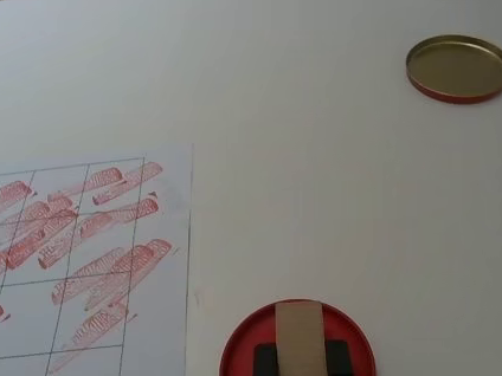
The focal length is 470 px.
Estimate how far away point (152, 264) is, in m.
0.235
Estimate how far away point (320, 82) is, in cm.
30.1
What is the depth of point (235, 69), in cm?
31.2
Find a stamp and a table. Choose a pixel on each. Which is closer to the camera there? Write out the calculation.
Stamp: at (301, 367), depth: about 16.4 cm
Table: at (385, 190), depth: about 25.2 cm
Comparison: 16.4 < 25.2
Answer: stamp
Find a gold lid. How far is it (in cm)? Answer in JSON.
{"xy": [458, 67], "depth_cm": 29.6}
